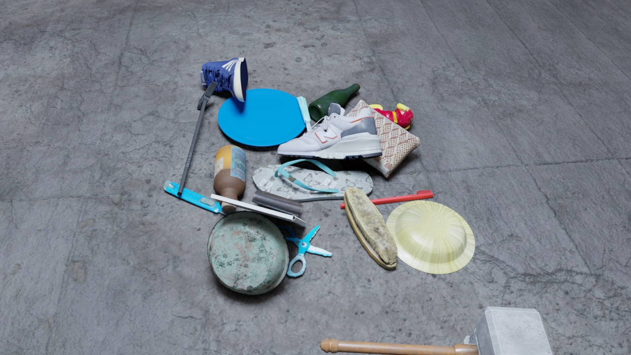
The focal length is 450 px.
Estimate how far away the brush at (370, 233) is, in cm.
91.6
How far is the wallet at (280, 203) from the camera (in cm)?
90.5
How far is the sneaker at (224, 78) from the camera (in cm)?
115.6
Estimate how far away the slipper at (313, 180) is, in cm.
99.1
